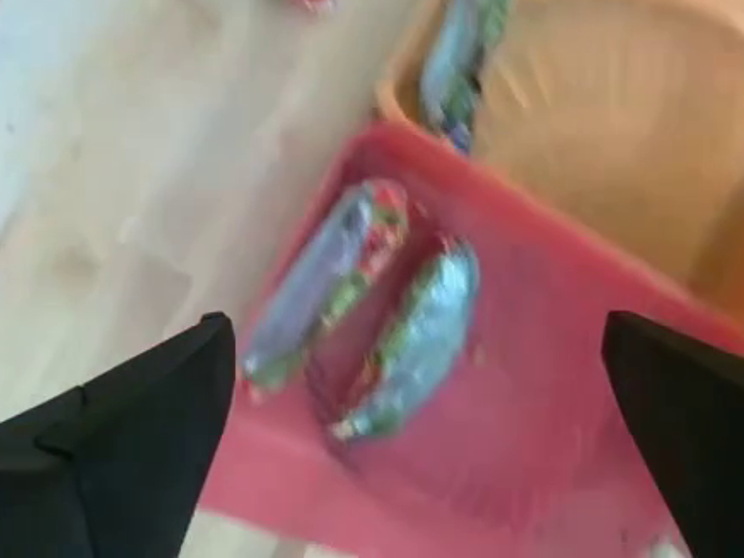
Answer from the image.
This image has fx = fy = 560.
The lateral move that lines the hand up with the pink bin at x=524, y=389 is 7.7 centimetres right.
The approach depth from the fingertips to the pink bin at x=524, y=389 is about 19.8 centimetres.
